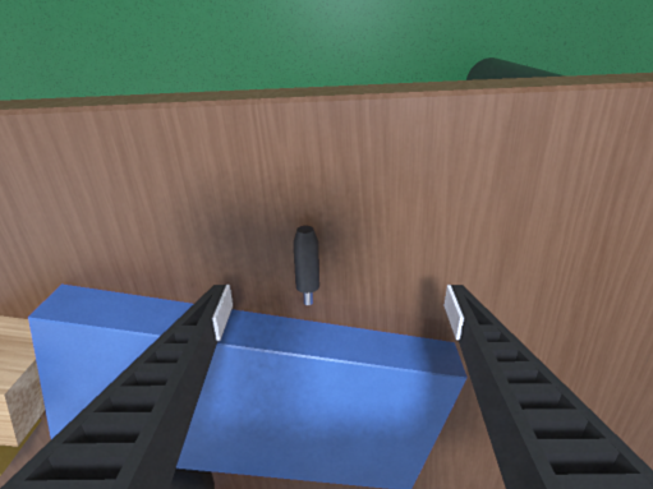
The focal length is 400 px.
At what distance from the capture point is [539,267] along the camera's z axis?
20.5cm

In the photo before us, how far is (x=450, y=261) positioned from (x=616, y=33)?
0.821m

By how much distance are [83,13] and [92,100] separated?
731 millimetres

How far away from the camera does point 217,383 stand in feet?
0.697

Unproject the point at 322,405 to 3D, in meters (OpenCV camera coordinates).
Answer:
(-0.001, 0.087, 0.220)

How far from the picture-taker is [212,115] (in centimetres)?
17.0

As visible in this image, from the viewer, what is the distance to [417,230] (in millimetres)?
195

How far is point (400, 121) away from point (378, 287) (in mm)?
89

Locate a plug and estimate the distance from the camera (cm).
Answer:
(307, 262), 19.1 cm

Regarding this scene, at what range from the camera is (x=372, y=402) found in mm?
219

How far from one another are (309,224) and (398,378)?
93mm

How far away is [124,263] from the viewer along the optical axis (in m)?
0.209

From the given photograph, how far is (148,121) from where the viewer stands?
17.2cm

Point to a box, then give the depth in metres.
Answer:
(263, 387), 0.213 metres

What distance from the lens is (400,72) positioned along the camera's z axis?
763 millimetres

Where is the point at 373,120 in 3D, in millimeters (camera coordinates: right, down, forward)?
(21, -53, 169)
